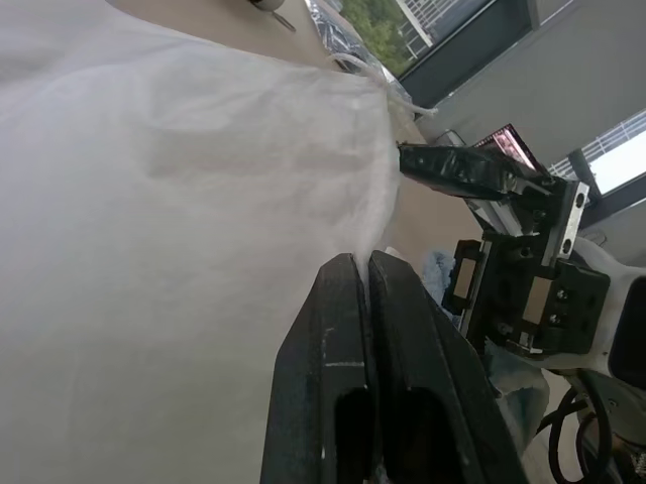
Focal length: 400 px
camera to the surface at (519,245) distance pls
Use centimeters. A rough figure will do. about 16 cm
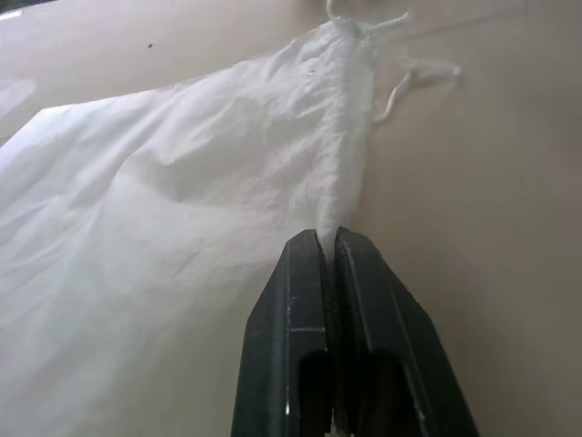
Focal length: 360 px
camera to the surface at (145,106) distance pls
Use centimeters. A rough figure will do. about 22 cm
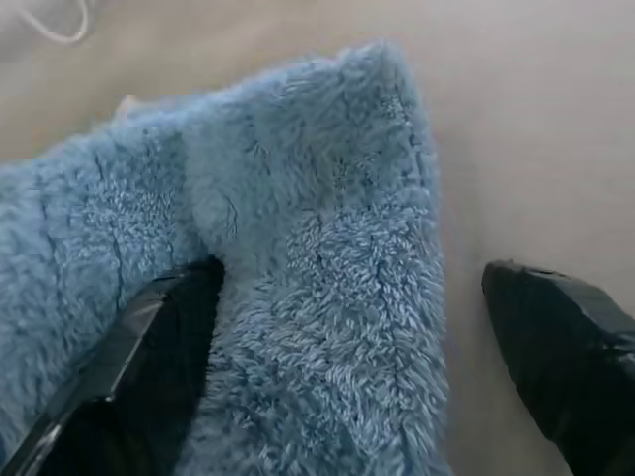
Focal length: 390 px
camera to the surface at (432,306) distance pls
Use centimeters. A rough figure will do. about 8 cm
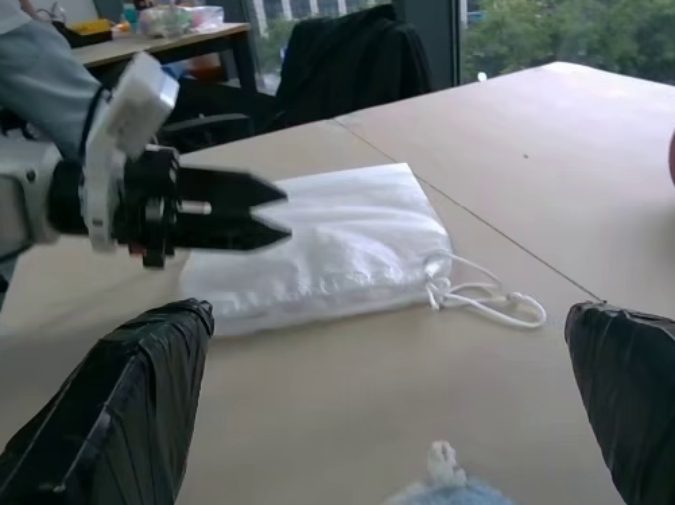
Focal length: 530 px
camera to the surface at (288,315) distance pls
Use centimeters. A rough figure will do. about 35 cm
